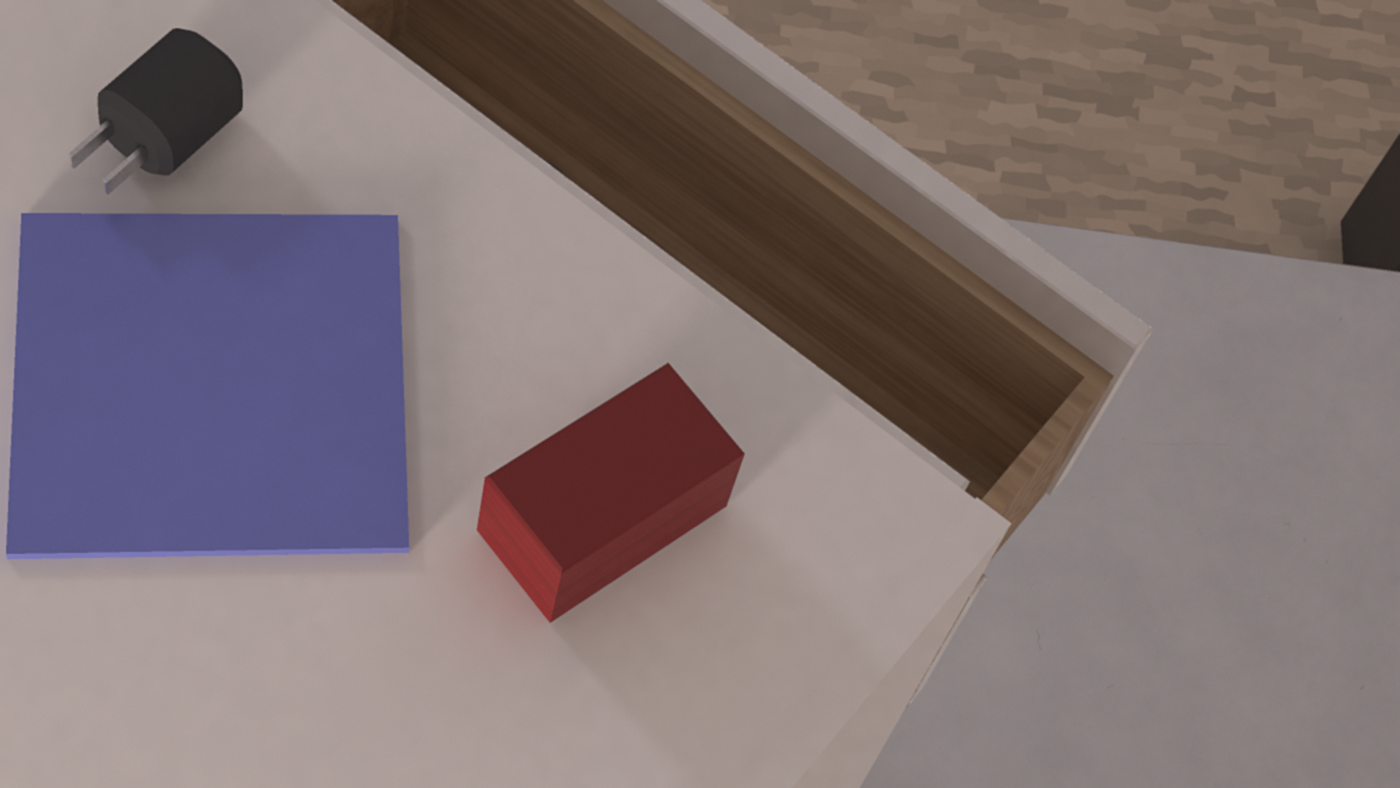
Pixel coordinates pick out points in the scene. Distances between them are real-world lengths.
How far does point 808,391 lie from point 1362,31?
74.92 inches

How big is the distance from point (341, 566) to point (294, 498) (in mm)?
23

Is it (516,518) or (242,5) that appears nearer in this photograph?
(516,518)

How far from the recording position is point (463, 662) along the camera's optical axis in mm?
685

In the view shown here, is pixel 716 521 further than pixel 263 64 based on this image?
No

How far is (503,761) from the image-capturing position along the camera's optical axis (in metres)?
0.673

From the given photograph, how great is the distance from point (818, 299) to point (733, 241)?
1.69 inches

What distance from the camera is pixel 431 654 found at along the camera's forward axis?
684 millimetres

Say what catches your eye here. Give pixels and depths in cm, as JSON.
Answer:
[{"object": "plug", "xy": [165, 106], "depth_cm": 72.1}, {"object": "tile", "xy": [207, 386], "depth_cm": 70.8}]

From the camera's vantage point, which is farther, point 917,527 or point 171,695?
point 917,527

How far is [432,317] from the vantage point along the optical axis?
73.2 centimetres

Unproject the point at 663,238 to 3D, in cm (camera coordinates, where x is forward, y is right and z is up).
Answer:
(107.8, -1.5, 6.4)

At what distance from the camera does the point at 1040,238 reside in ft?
4.778

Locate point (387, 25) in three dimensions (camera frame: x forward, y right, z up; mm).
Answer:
(1089, -131, 154)

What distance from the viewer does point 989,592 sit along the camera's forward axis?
1.347 metres

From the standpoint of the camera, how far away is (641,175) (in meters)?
1.065

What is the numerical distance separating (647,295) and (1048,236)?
74.5 centimetres

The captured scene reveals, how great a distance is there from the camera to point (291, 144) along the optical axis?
75.3cm
